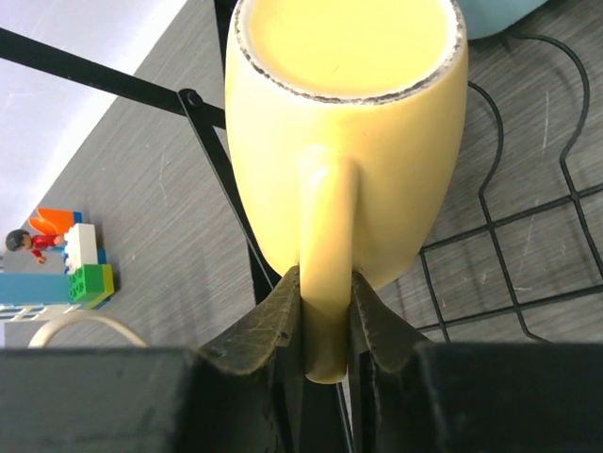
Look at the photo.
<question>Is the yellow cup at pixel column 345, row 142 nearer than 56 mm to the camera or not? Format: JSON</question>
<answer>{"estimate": false}</answer>
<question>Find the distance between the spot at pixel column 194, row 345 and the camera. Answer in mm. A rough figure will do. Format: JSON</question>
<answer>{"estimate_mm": 360}</answer>
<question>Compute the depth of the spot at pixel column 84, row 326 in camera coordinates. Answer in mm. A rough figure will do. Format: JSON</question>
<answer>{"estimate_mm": 521}</answer>
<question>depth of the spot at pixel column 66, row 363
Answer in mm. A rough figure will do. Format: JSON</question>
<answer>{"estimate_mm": 34}</answer>
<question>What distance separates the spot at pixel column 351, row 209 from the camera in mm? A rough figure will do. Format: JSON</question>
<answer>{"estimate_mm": 97}</answer>
